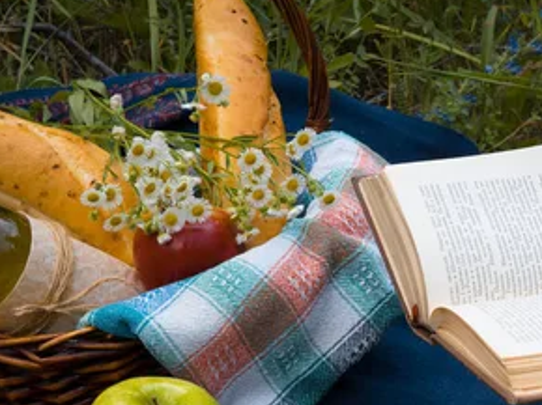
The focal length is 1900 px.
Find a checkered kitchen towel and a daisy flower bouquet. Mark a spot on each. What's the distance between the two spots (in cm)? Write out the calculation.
Checkered kitchen towel: at (273, 308), depth ≈ 119.5 cm
Daisy flower bouquet: at (191, 170), depth ≈ 127.2 cm
Offset across the image ≈ 11.2 cm
Depth offset = 127.2 − 119.5 = 7.7 cm
Straight-line distance = √(offset across the image² + depth offset²) = √(11.2² + 7.7²) = 13.6 cm
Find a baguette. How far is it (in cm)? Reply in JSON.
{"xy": [27, 168], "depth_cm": 120.8}
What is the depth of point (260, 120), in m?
1.302
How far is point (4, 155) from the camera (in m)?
1.206
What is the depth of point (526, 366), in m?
0.984
